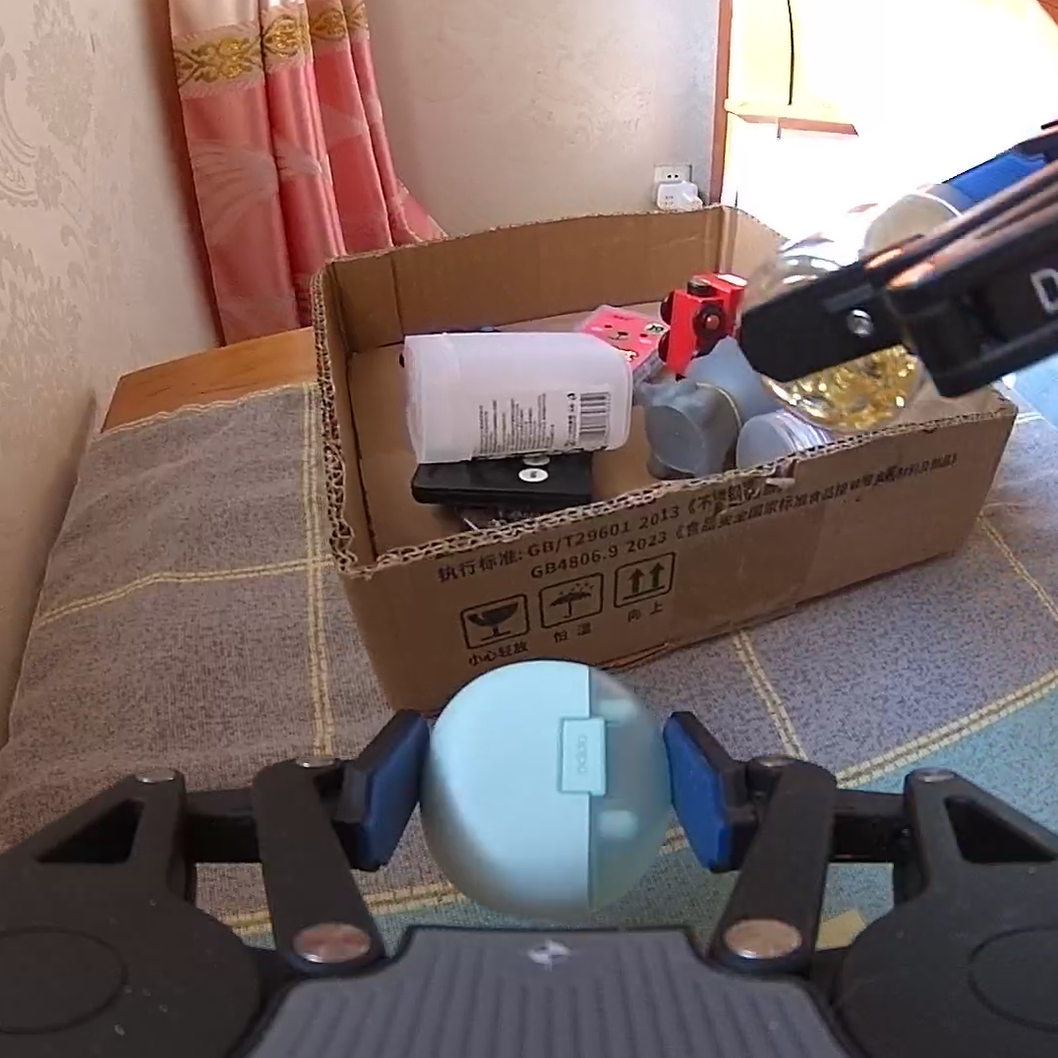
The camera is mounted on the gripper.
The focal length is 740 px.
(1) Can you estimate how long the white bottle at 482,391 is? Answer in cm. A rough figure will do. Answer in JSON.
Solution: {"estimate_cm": 8}
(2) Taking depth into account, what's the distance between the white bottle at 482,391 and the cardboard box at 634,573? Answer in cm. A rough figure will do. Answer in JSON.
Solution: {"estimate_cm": 9}
